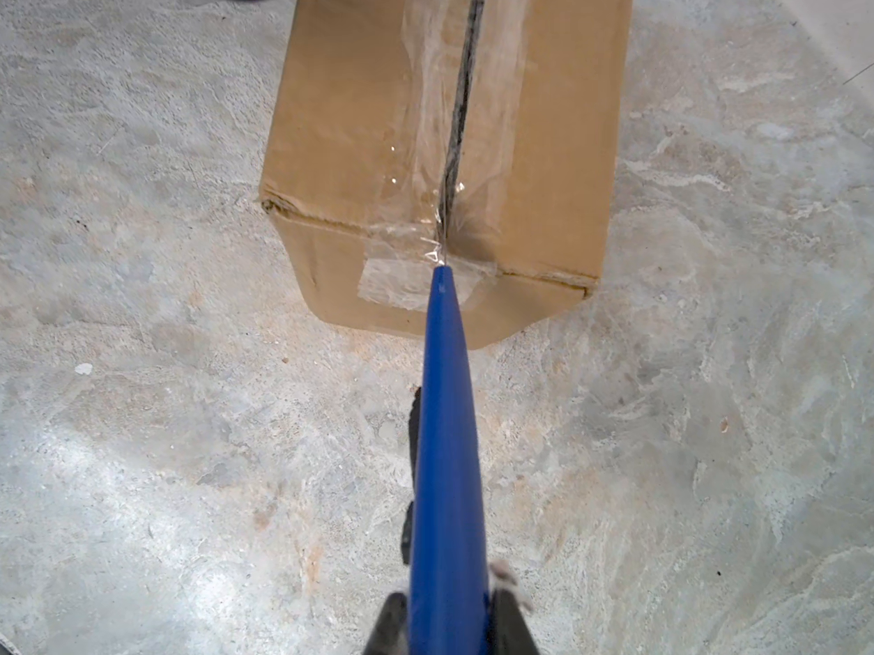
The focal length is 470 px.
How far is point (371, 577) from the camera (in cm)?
30.4
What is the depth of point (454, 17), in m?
0.174
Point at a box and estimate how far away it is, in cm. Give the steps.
Pixel: (369, 91)
Edges: (278, 94), (617, 131)
Apparent size = sqrt((617 - 278)^2 + (131 - 94)^2) = 341 px
Physical size ≈ 12.7 cm
Distance = focal length * physical size / apparent size = 470 * 12.7 / 341 = 17.5 cm
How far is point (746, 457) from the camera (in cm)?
36.3
